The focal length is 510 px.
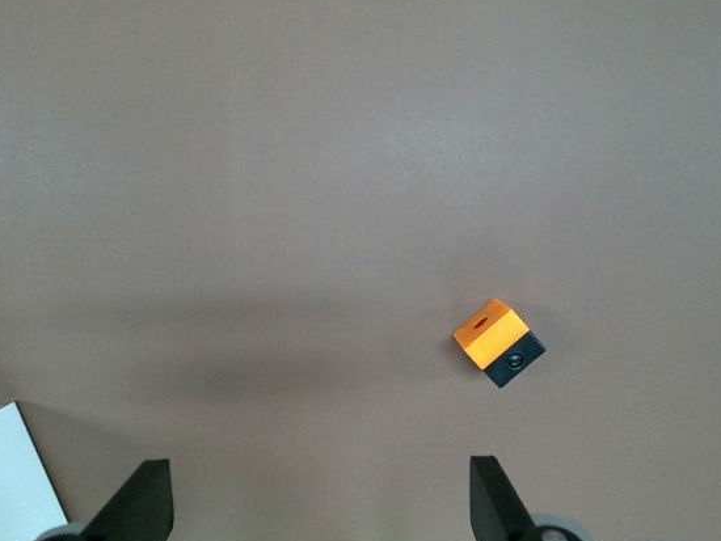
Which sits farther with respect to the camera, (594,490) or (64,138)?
(594,490)

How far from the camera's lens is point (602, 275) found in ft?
2.112

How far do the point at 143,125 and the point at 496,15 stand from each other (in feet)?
1.465

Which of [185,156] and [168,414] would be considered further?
[168,414]

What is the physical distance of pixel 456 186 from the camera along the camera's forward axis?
631mm

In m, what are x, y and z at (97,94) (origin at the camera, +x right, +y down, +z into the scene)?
(-0.323, -0.216, 0.619)

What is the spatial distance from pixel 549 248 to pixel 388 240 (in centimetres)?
20.3

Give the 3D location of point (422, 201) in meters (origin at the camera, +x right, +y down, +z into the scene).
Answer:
(0.077, -0.086, 0.634)

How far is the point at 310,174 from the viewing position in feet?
2.068

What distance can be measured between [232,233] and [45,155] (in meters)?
0.254

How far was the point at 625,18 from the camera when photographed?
1.983 ft

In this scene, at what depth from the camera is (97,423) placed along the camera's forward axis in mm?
672

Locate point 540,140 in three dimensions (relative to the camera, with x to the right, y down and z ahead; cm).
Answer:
(22.0, -15.9, 62.3)

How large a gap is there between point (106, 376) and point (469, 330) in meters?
0.477

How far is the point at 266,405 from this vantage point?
668mm

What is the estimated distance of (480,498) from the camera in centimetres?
14.5

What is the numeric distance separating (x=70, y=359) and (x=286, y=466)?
32.1cm

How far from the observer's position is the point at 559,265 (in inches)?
25.30

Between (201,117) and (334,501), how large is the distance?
53.3cm

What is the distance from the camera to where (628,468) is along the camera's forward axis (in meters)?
0.677

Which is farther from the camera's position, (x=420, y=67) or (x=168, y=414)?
(x=168, y=414)
